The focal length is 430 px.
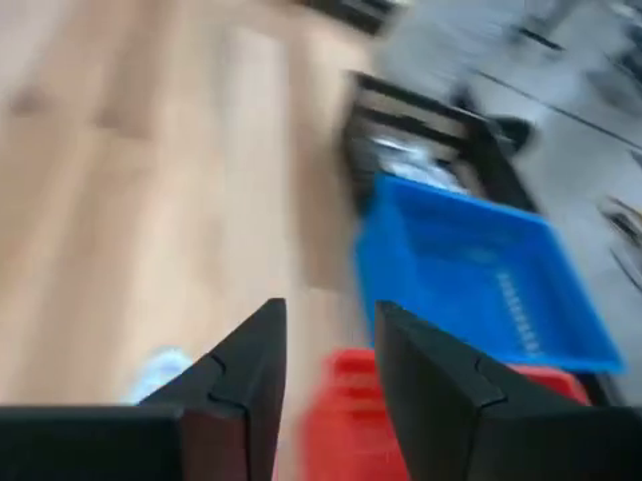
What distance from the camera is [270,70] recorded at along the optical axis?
38.8 cm

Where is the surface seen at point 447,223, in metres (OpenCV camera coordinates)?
(0.088, -0.012, 0.310)

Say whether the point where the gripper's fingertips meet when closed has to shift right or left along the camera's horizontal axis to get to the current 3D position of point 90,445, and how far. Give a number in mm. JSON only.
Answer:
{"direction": "left", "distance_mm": 22}

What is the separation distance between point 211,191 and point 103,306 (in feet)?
0.336

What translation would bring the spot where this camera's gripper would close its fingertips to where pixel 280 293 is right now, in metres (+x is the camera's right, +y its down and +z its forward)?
(-0.027, 0.012, 0.143)

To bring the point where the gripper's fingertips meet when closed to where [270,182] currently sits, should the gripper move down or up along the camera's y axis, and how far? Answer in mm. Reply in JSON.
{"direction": "up", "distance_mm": 60}

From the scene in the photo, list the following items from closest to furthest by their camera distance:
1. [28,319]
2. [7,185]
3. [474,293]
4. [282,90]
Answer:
[28,319]
[7,185]
[474,293]
[282,90]

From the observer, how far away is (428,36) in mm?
450

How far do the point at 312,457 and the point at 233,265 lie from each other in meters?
0.109

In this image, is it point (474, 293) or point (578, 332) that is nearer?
point (578, 332)

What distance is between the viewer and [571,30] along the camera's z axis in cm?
464.0

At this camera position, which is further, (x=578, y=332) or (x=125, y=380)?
(x=578, y=332)

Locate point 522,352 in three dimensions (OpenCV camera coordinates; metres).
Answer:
(0.142, 0.079, 0.318)

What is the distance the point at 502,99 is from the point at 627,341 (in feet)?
6.275

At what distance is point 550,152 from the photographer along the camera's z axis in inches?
124.51

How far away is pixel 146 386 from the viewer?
0.611 feet

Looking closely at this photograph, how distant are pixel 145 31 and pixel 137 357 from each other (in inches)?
10.53

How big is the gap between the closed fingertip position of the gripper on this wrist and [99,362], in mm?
129

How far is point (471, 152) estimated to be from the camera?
16.21 inches

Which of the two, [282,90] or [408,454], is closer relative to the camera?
[408,454]

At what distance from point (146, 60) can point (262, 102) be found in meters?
0.094

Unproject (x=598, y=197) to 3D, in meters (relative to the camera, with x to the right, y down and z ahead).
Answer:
(1.892, -0.298, 3.095)

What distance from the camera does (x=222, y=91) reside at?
0.337 meters

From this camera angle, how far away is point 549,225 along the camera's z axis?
13.03 inches

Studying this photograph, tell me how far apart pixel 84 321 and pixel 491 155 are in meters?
0.350

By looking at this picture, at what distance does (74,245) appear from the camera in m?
0.207

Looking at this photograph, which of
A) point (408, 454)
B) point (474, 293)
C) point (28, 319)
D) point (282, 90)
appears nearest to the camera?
point (408, 454)
